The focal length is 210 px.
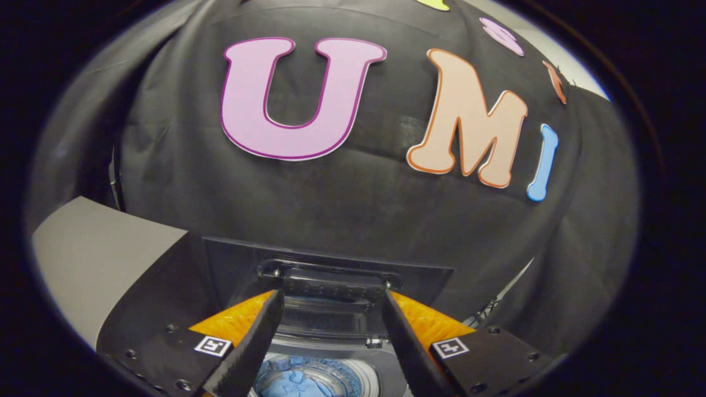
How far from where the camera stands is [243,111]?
0.338 meters

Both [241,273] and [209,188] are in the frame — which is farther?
[209,188]

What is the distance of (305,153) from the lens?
38.6 centimetres

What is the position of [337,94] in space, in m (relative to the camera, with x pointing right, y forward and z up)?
(-0.025, 0.337, 0.218)

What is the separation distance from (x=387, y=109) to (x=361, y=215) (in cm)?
25.9

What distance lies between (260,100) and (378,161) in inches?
10.77

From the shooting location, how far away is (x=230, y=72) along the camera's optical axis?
0.294 metres

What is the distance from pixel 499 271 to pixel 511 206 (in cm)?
35.7

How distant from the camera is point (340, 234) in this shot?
47.6cm

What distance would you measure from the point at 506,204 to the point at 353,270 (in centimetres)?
52.9

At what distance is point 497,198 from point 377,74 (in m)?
0.473

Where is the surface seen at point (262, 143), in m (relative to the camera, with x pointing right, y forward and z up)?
(-0.175, 0.370, 0.127)

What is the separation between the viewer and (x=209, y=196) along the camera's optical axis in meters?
0.404

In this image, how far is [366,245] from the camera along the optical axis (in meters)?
0.498

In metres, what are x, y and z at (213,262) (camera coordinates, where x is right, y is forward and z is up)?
(-0.197, 0.235, -0.101)

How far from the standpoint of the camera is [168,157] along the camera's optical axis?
1.137ft

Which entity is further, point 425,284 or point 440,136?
point 440,136

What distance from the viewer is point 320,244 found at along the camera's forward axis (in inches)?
19.00

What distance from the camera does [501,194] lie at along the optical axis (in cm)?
48.3

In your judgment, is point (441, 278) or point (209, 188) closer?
point (441, 278)

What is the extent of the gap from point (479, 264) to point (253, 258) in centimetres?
70.2
